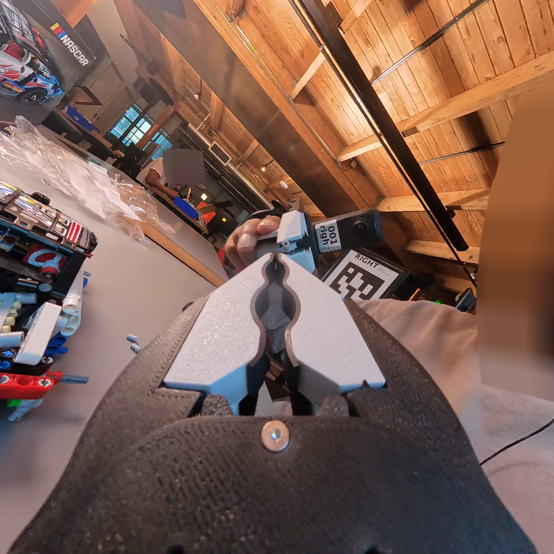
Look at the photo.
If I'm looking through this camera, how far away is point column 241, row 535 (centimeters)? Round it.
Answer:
About 4 cm.
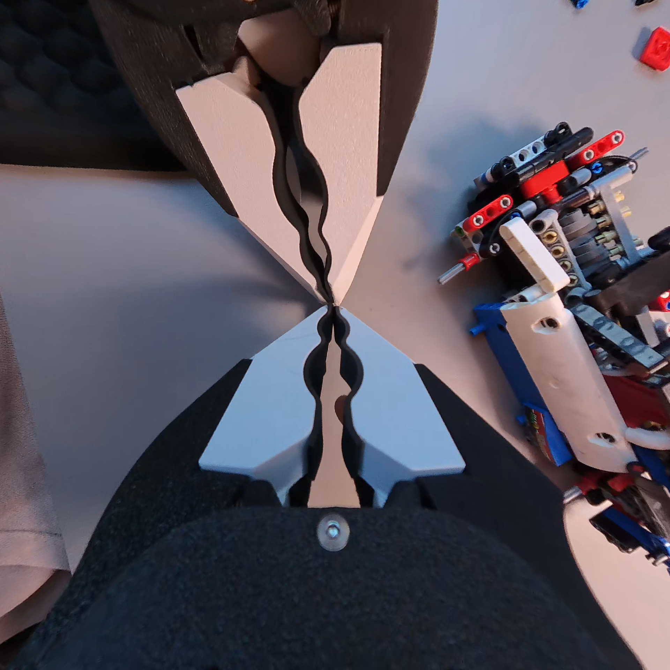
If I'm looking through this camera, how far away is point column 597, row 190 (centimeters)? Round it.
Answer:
About 13 cm.
